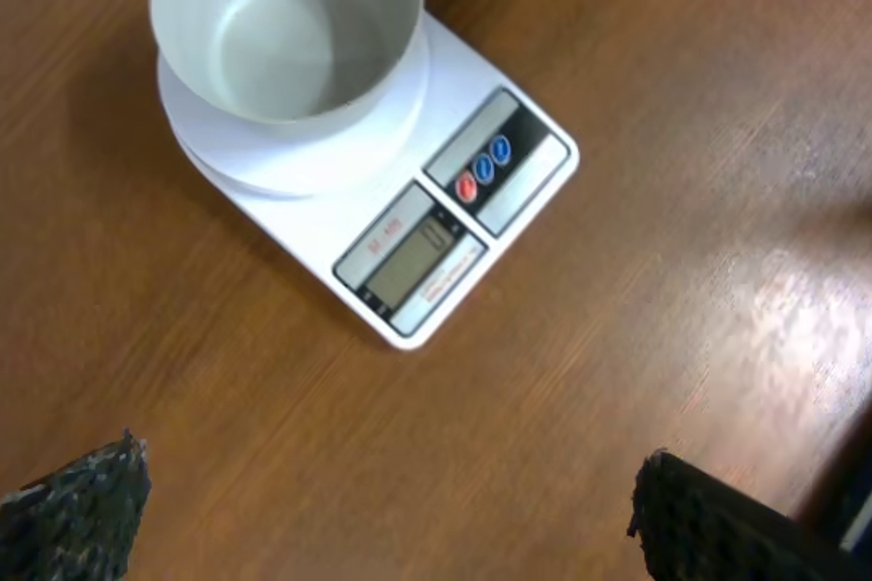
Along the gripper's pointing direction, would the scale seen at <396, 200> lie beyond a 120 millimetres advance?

yes

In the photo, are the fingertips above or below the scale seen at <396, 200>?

below

